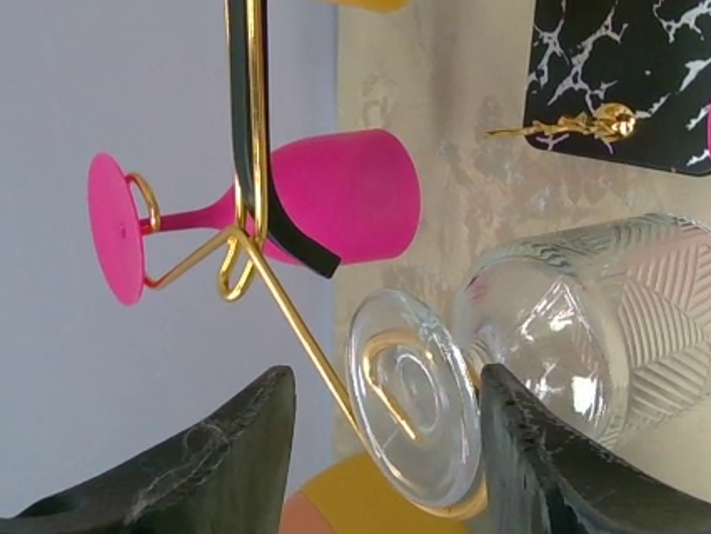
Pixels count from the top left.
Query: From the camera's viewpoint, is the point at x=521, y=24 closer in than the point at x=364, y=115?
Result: Yep.
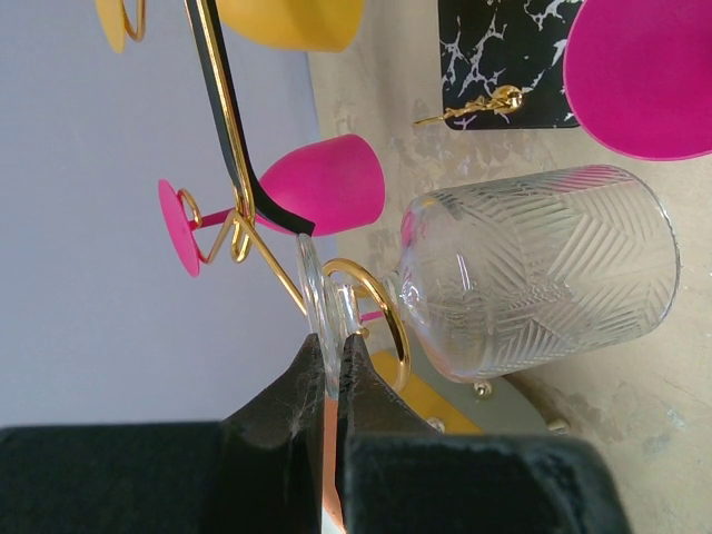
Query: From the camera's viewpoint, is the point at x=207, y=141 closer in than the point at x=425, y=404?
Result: Nope.
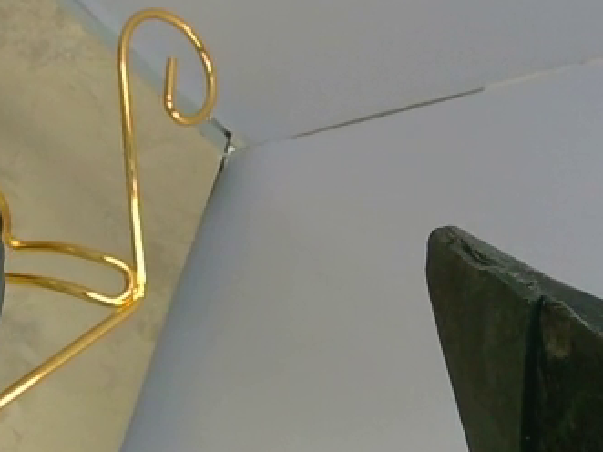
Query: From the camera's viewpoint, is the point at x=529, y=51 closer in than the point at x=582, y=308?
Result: Nope.
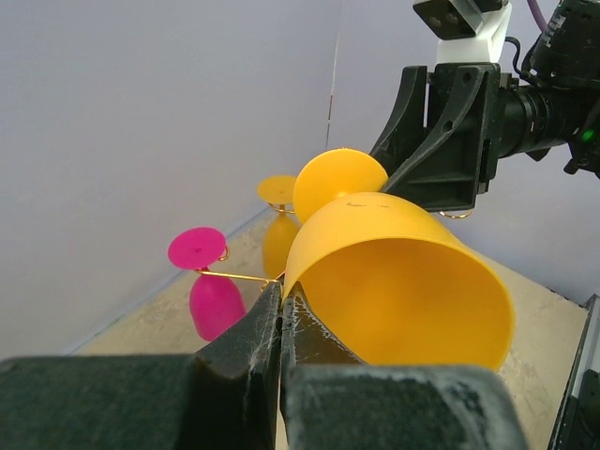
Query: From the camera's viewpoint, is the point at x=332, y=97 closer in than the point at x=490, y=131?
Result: Nope.
